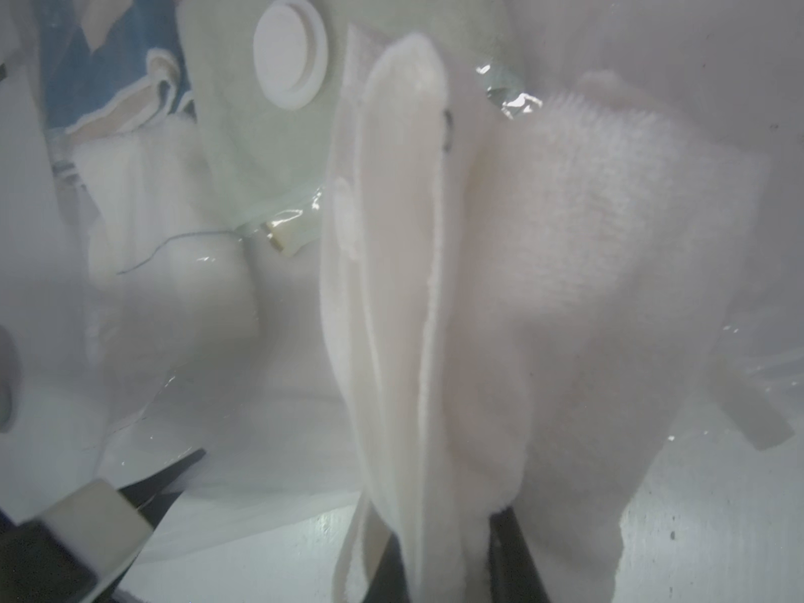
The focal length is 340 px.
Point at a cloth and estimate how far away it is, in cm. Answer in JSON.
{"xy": [168, 265], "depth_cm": 26.5}
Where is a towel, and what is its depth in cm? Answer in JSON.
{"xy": [533, 247], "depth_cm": 7.1}
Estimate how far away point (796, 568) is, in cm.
13.6
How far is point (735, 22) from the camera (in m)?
0.143
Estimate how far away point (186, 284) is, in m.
0.257
